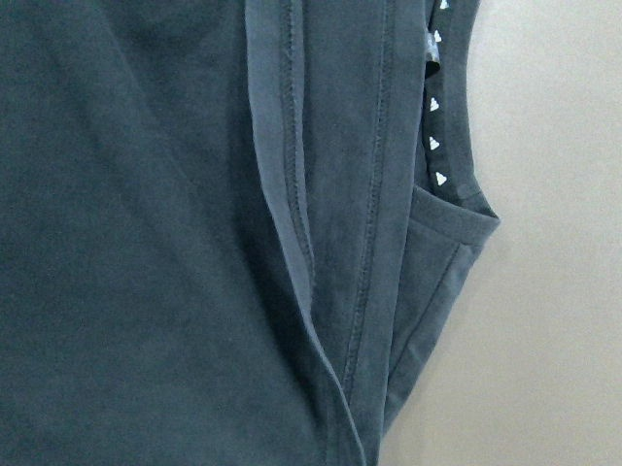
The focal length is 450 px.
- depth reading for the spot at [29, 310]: 18.3 cm
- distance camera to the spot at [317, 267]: 21.0 cm
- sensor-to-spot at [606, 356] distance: 24.7 cm
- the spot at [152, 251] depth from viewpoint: 19.2 cm
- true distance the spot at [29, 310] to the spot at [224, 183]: 9.5 cm
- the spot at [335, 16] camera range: 21.8 cm
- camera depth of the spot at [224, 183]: 20.2 cm
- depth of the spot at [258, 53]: 20.6 cm
